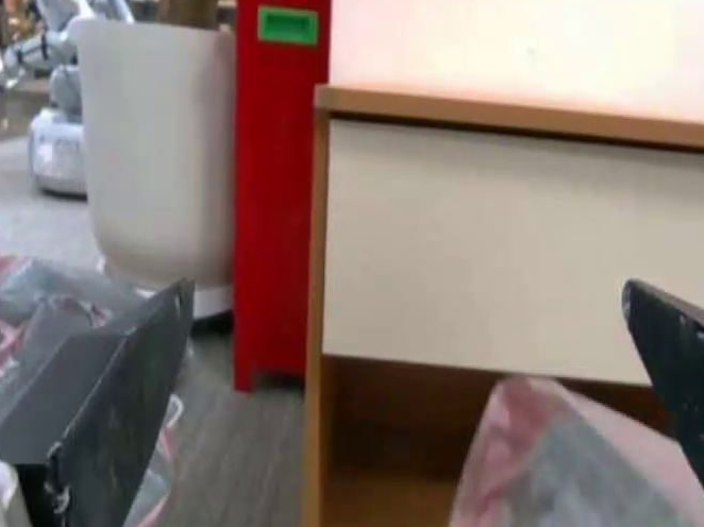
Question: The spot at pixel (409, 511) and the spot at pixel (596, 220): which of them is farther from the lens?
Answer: The spot at pixel (409, 511).

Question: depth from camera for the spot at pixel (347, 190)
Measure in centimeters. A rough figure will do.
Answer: 40 cm.

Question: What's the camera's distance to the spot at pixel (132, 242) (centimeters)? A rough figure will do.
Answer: 102 cm.

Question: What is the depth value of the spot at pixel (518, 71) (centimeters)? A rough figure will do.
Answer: 69 cm.

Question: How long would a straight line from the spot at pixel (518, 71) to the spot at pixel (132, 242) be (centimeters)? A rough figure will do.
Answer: 74 cm.

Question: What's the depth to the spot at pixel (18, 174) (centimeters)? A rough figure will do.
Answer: 241 cm.

